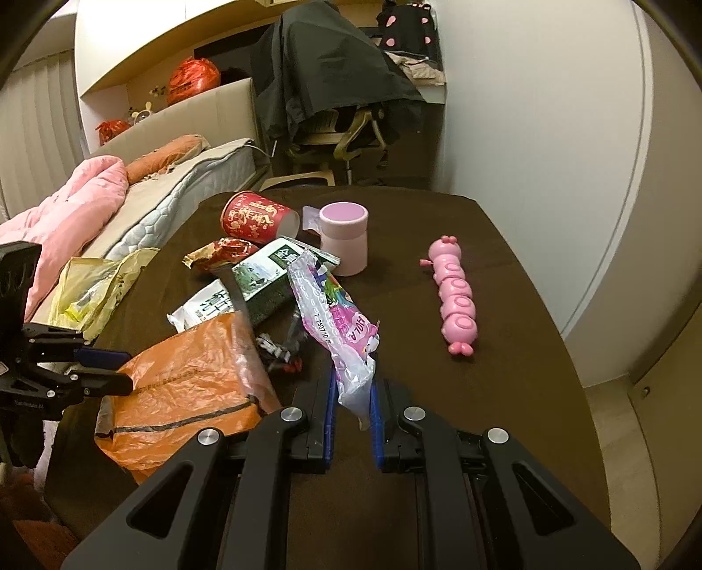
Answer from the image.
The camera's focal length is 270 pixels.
A grasp on the pink cup located at 342,220 requires a jaw opening of about 0.046 metres.
The estimate for the length of the pink cup located at 342,220 is 0.079 metres.
Of the pair the pink cup located at 342,220 and the pink caterpillar toy, the one farther out is the pink cup.
